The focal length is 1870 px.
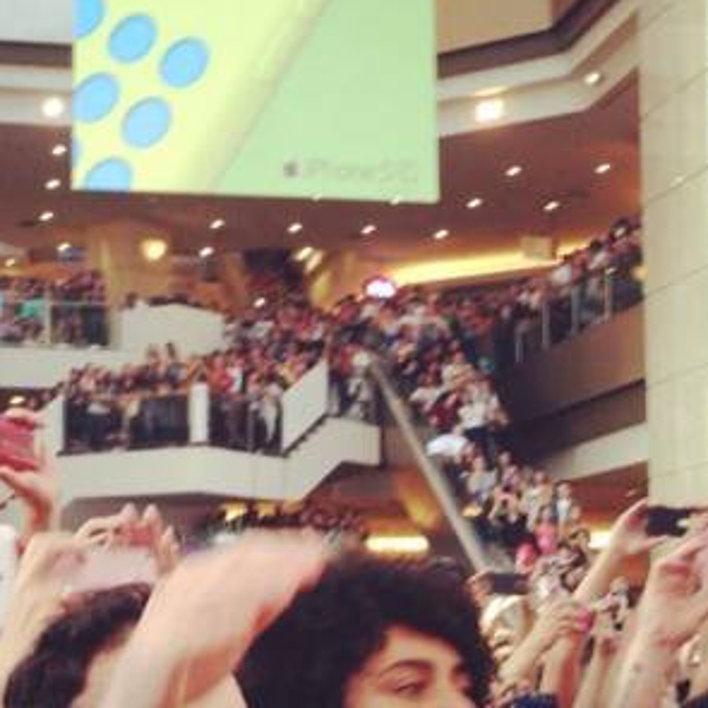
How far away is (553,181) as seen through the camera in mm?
23517

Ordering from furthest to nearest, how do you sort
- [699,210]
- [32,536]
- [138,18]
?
[699,210], [138,18], [32,536]

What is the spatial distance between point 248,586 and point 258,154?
9401 millimetres

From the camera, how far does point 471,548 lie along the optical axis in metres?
16.7

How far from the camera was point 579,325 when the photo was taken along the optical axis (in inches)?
754

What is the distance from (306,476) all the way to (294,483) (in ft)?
0.62

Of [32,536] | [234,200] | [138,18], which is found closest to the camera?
[32,536]

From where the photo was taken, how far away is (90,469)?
712 inches

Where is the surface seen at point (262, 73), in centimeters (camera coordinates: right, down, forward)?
(-53, -163, 1088)

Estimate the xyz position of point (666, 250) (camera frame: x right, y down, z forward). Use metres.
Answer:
(2.32, -0.77, 14.15)

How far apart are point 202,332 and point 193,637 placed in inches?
797

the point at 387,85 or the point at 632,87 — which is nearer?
the point at 387,85

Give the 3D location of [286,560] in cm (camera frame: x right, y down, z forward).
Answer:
(-6, 17, 154)

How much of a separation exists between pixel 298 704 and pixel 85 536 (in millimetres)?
467

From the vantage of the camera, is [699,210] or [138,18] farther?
[699,210]

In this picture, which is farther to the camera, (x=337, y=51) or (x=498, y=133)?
(x=498, y=133)

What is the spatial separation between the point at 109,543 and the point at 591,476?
1740 cm

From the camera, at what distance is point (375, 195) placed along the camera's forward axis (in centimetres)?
1092

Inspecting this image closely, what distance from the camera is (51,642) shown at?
209cm

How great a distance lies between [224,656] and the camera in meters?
1.55

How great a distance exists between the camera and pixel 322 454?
62.8 feet

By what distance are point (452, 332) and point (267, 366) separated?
208 cm

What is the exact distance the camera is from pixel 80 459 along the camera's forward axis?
59.5 ft
